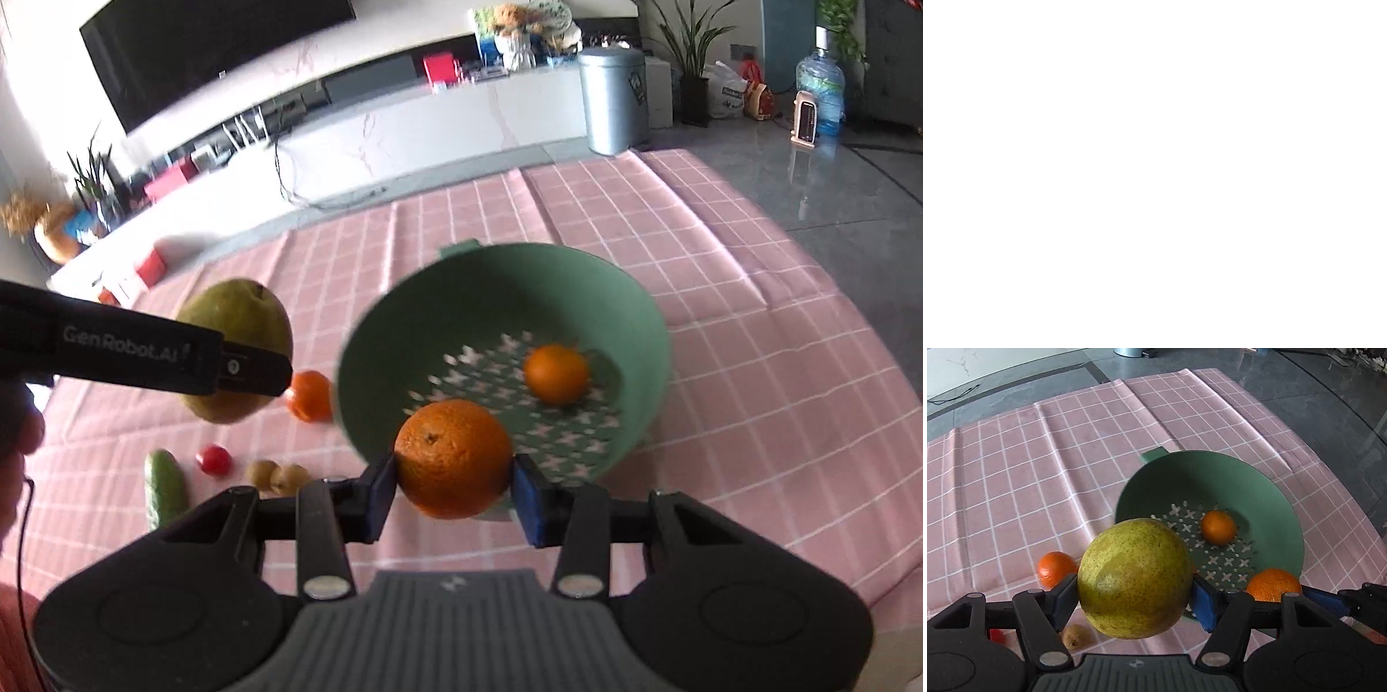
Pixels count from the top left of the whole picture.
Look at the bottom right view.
Confirm or deny: the large yellow-green pear at x=1134, y=577 is wider than 100 mm. (yes/no)
=> no
Need depth of the large yellow-green pear at x=1134, y=577 from the camera.
=> 114 mm
